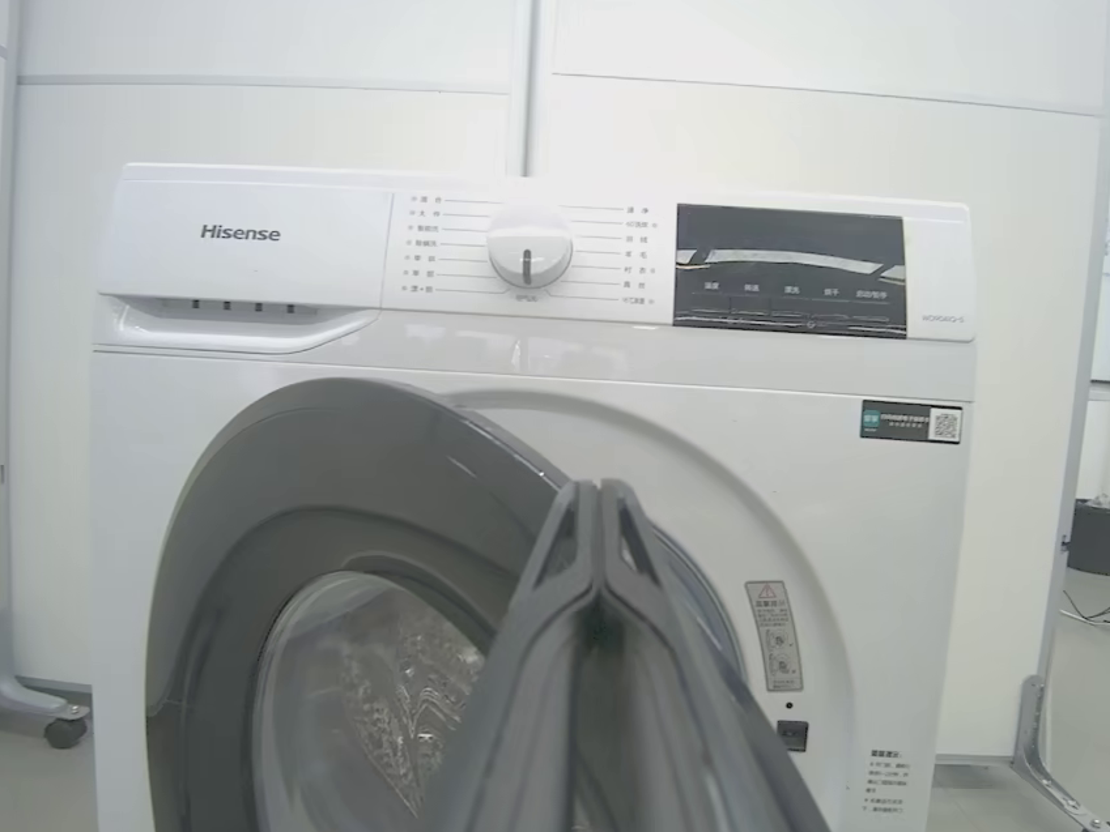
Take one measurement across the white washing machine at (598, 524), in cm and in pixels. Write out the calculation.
Real span ≈ 55.5 cm
Opposite edges: (94, 524), (961, 524)
Span in the image = 961 - 94 = 867 px
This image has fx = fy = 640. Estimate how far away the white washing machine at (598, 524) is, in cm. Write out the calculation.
Distance = focal length * real span / span in the image = 640 * 55.5 / 867 = 41.0 cm
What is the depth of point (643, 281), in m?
0.389
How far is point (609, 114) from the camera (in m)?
0.975
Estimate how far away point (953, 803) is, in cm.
105.9
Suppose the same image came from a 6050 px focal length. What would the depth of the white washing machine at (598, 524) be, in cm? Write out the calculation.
Distance = focal length * real span / span in the image = 6050 * 55.5 / 867 = 387.3 cm
